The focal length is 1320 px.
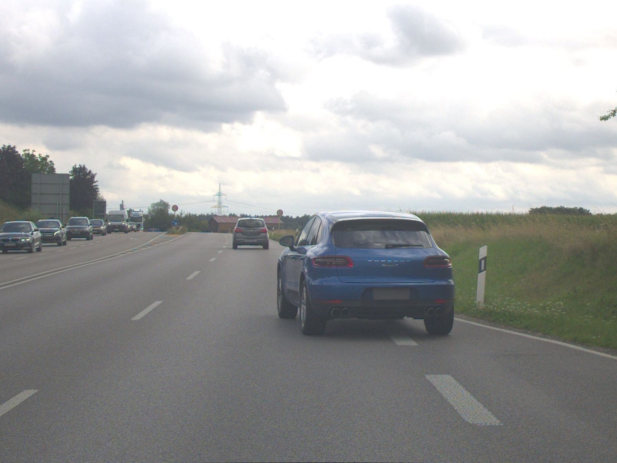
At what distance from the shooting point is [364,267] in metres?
15.6

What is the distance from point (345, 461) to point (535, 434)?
5.50 feet

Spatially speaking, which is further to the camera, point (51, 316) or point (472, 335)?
point (51, 316)

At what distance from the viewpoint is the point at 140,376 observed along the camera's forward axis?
40.5 feet

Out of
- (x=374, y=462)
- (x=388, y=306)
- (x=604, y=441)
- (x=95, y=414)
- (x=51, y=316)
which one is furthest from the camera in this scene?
(x=51, y=316)

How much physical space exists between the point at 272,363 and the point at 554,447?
5.31 m

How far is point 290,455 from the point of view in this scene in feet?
27.4

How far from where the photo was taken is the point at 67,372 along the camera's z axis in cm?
1264

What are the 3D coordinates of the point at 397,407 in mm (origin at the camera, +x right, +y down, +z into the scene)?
(706, 1381, 10451)

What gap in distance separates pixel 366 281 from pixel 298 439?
6.58m

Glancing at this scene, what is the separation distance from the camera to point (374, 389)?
38.3 feet

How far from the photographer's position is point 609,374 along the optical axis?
516 inches

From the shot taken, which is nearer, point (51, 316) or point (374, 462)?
point (374, 462)

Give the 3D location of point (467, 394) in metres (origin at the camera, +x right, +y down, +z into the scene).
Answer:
(1.36, 1.38, 11.25)

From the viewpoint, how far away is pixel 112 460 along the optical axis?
827 centimetres

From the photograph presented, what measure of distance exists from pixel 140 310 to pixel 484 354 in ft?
24.9

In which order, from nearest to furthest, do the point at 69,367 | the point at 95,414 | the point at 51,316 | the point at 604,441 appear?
the point at 604,441 → the point at 95,414 → the point at 69,367 → the point at 51,316

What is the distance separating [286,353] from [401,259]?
186 cm

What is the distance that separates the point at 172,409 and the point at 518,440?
284 cm

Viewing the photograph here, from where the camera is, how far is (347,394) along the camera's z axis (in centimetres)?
1128

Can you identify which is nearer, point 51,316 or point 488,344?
point 488,344

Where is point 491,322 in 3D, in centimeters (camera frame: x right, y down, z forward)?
(263, 130, 1897)

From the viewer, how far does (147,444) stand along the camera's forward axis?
8791 millimetres
